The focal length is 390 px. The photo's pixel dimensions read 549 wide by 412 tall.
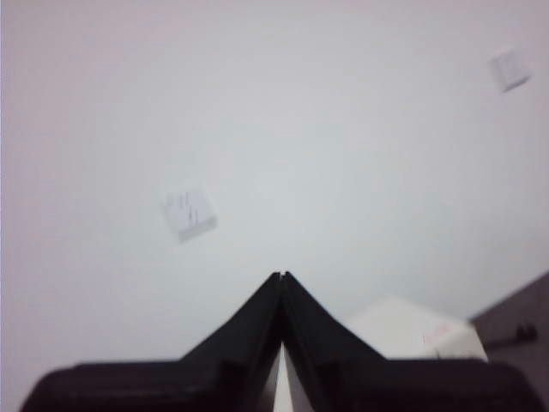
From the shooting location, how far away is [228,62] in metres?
0.85

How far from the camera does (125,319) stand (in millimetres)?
778

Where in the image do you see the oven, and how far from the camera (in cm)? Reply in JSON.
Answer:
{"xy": [412, 330], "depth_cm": 59.0}

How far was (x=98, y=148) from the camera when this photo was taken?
0.78 metres

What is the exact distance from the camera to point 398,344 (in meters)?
0.57

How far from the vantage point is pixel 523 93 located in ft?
3.31

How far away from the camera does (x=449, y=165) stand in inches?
37.42

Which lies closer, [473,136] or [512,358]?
[512,358]

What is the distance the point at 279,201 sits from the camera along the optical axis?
33.67 inches

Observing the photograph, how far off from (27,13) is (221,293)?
68.3cm

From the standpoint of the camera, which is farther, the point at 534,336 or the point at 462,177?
the point at 462,177

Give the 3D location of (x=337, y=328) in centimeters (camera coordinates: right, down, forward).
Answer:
(1.3, 2.9, 9.1)

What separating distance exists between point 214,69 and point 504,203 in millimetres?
777

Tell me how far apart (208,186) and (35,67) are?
40.5cm

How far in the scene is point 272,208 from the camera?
2.793 feet

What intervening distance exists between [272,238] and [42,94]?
539mm

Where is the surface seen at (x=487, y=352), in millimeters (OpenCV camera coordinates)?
(419, 296, 795)
